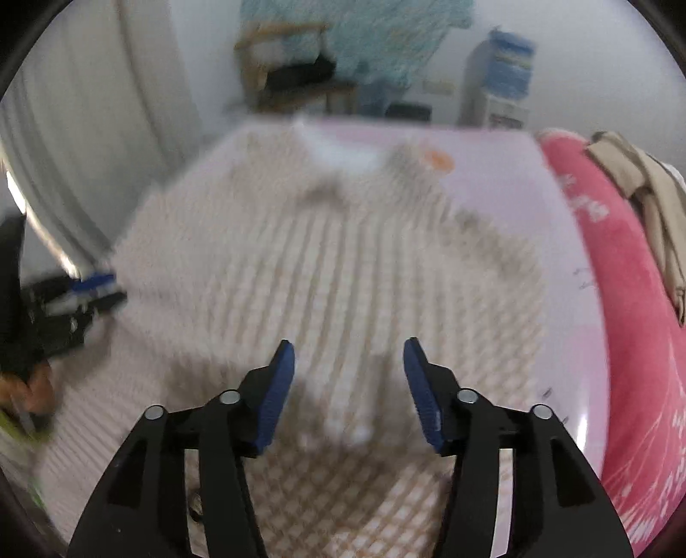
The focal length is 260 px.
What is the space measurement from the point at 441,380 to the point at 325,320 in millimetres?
78

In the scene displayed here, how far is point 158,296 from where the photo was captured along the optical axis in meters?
0.158

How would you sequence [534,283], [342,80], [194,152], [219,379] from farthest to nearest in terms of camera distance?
[194,152]
[342,80]
[534,283]
[219,379]

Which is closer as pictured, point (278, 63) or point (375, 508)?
point (375, 508)

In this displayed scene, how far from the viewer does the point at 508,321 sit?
0.466 feet

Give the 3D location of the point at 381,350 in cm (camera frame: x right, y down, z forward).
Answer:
(1.7, 3.5, 13.5)

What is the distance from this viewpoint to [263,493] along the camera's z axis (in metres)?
0.095

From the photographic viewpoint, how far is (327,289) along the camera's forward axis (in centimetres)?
15.9

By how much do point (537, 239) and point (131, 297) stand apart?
0.347m

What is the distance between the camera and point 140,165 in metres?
0.927

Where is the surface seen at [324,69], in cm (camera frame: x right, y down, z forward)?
(-10.5, -90.7, 85.5)

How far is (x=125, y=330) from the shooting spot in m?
0.144

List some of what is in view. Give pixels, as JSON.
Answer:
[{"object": "beige garment", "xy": [642, 201]}, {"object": "pink quilt", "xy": [635, 343]}]

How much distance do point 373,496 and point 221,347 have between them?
11.2 cm

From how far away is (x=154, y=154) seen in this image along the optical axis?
0.993 metres

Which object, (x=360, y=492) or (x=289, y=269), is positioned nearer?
(x=360, y=492)

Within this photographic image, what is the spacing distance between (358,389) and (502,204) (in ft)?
0.704

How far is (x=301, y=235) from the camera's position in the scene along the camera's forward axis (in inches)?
7.58
